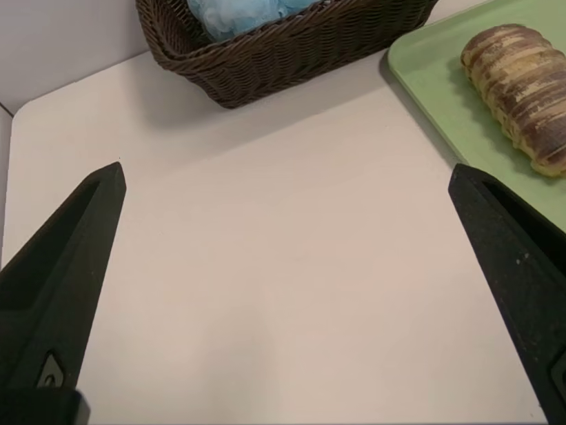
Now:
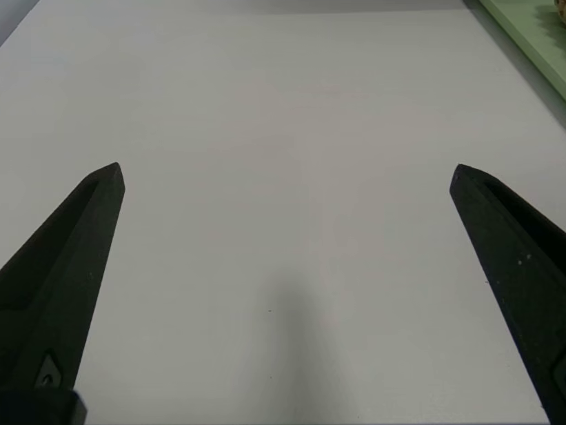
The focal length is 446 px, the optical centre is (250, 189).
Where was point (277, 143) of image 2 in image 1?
[272, 333]
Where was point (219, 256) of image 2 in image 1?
out of view
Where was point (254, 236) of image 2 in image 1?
out of view
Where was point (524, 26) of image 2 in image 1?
[442, 98]
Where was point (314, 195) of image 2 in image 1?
[318, 385]
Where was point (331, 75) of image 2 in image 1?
[291, 226]
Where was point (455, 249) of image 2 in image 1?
[438, 411]
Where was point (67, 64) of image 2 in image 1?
hidden
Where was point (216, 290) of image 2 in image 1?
out of view
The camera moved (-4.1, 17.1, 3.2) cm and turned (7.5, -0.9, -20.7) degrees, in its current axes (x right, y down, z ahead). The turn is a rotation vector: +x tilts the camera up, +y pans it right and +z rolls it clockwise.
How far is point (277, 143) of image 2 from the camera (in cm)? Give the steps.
In image 1: (272, 333)
Lens distortion: small
With the camera's turn undone = (272, 333) rotated by (-7.5, 0.9, 20.7) degrees = (214, 399)
Disparity in y = 399 - 143 = 256 px
Pixels from centre = 399 - 189 = 210 px
Depth = (focal length × move down - pixels from centre × move ahead) / disparity = (446 × 17.1 - 210 × 3.2) / 256 = (7626.6 - 672) / 256 = 6954.6 / 256 = 27.2 cm
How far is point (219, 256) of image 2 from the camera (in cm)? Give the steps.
In image 1: out of view, so can't triangulate
Depth by eye ≈ 21.5 cm
